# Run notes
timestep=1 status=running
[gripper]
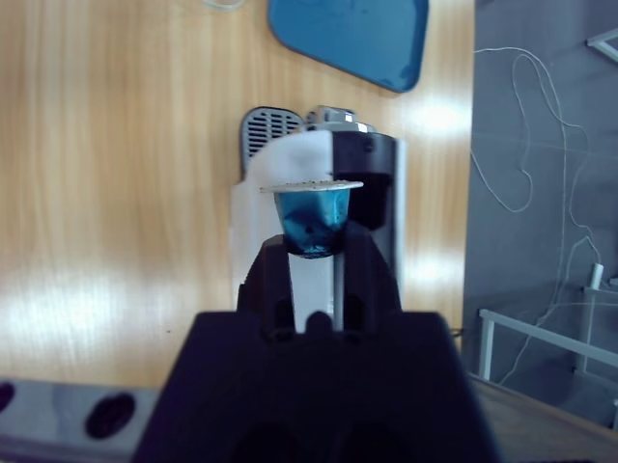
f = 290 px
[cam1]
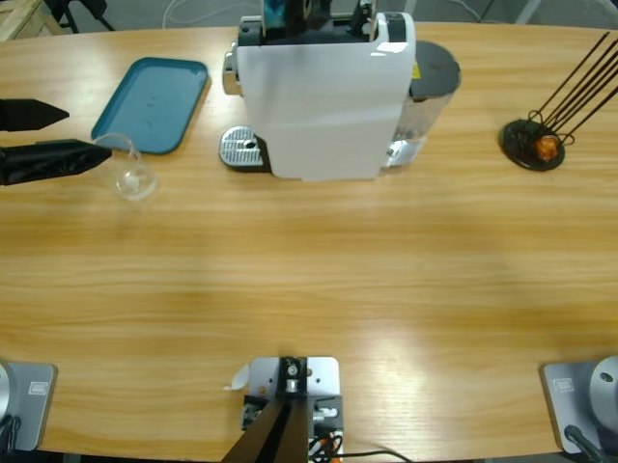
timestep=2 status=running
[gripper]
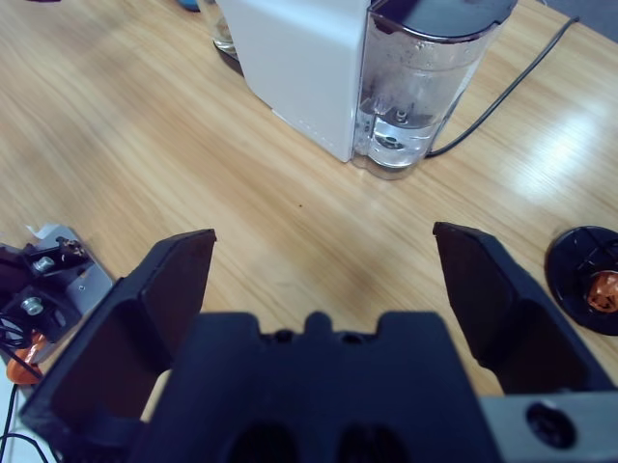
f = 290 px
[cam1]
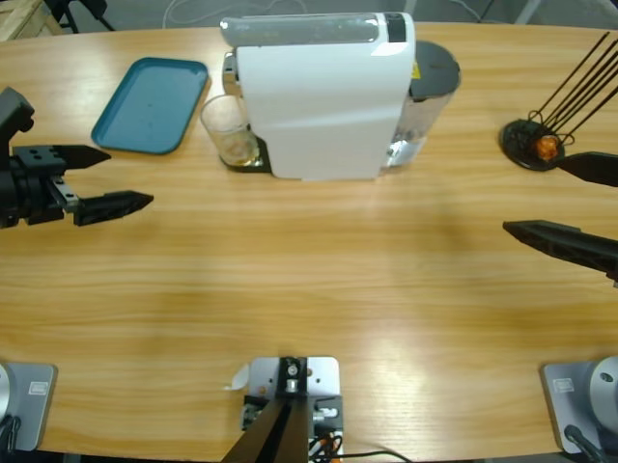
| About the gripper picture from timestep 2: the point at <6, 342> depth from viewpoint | 25.5cm. |
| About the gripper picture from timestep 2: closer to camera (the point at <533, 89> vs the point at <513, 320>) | The point at <513, 320>. |
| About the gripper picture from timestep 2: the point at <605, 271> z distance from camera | 24.9cm. |
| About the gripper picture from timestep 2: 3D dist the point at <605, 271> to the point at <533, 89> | 25.4cm. |
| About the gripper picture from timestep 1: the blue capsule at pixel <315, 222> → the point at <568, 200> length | 266.3cm. |
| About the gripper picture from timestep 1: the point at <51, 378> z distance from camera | 29.2cm. |
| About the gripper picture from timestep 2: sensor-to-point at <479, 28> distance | 17.3cm. |
